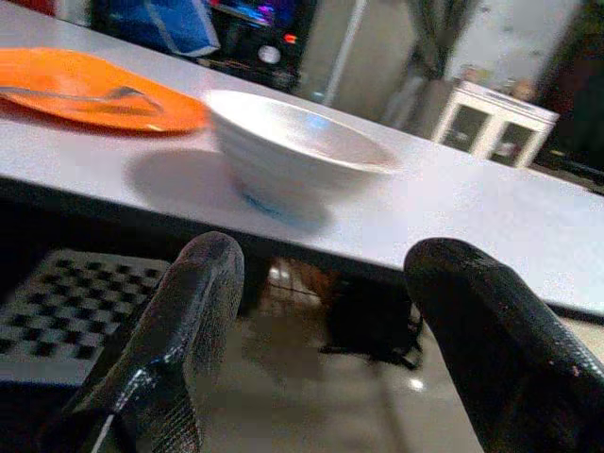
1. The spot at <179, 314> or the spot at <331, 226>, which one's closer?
spot at <179, 314>
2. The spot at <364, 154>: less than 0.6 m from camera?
Yes
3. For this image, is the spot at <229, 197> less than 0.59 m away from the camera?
Yes
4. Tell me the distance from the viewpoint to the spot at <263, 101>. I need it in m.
0.334
